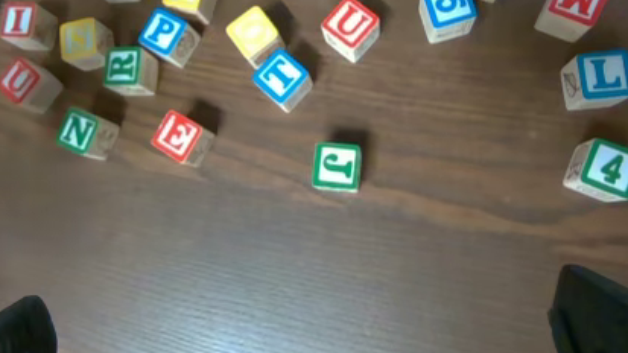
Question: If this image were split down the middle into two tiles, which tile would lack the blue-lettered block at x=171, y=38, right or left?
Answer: right

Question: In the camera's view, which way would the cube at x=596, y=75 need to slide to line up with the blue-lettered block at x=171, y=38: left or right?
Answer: left

